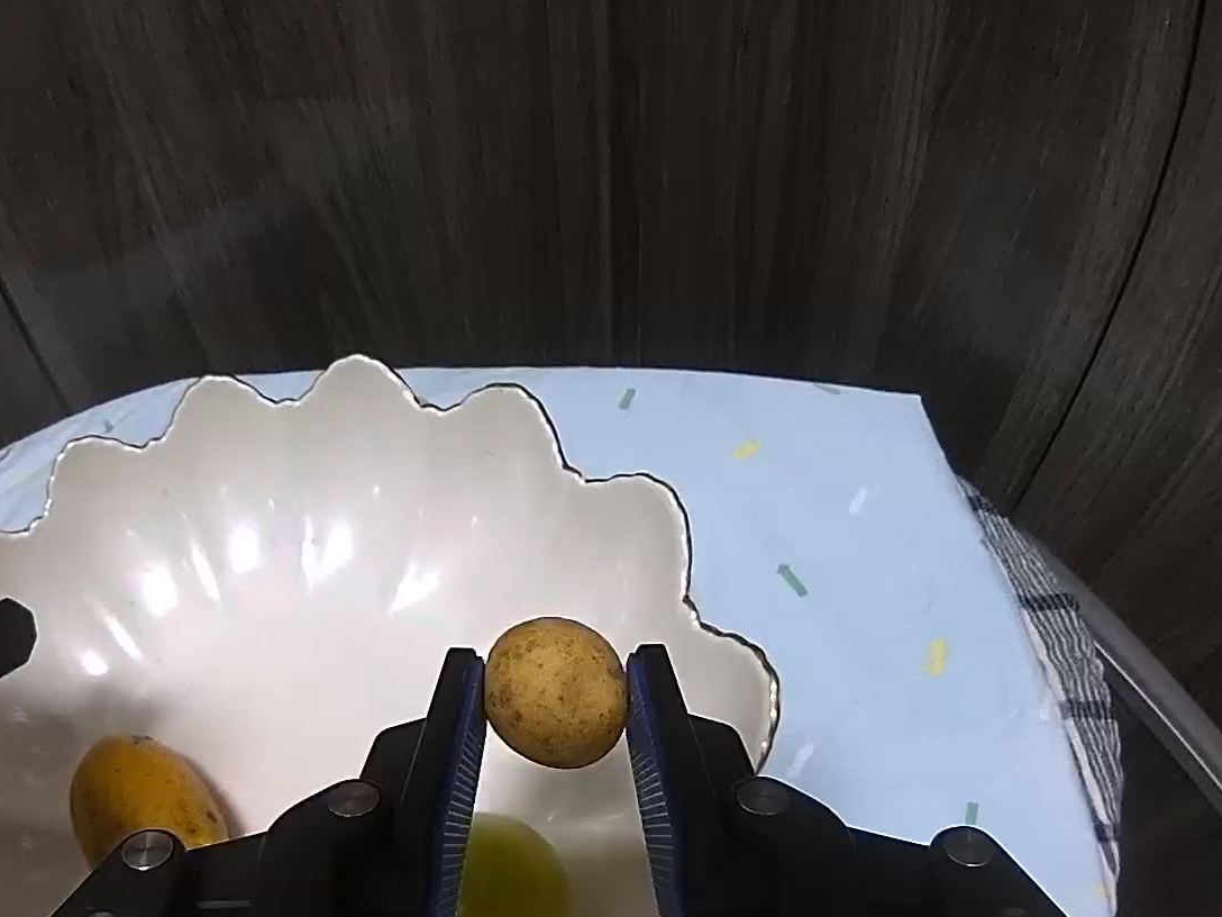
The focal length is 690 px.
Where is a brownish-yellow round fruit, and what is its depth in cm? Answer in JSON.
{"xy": [557, 707], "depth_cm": 10.7}
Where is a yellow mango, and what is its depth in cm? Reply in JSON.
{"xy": [146, 796], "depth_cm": 16.2}
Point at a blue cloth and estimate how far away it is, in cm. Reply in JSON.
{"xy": [823, 520], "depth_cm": 26.2}
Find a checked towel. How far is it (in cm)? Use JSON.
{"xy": [1057, 642], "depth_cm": 21.5}
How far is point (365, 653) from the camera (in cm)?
23.3
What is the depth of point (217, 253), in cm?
39.1
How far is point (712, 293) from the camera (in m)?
0.466
